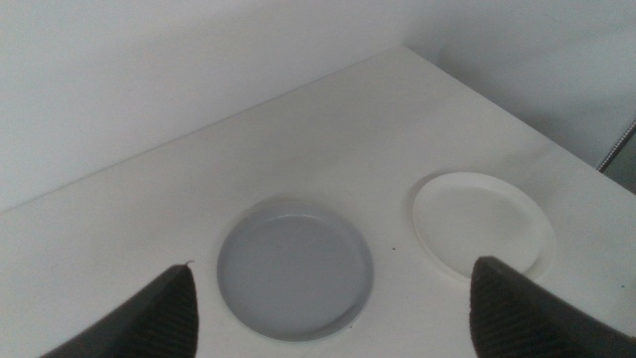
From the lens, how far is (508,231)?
0.610m

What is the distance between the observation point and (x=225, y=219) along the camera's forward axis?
0.603 m

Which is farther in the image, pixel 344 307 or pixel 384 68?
pixel 384 68

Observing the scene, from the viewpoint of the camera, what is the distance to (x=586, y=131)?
2.831ft

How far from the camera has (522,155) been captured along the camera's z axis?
0.717m

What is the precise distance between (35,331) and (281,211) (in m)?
0.308

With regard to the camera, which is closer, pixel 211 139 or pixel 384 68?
pixel 211 139

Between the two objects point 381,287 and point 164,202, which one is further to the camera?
point 164,202

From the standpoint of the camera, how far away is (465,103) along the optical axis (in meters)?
0.799

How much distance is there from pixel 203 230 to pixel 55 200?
8.18 inches

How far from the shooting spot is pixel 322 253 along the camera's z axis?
1.876ft

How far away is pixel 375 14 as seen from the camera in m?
0.816

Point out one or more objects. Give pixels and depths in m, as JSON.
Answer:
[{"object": "white bowl", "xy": [481, 223], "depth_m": 0.617}, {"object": "grey bowl", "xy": [294, 275], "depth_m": 0.549}]

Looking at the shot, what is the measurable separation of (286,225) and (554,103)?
2.039ft

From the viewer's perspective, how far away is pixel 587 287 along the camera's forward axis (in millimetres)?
561

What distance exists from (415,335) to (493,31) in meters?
0.690

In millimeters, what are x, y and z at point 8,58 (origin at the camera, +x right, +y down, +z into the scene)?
(-335, -131, 479)

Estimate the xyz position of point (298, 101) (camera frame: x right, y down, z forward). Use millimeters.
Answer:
(-42, -137, 778)
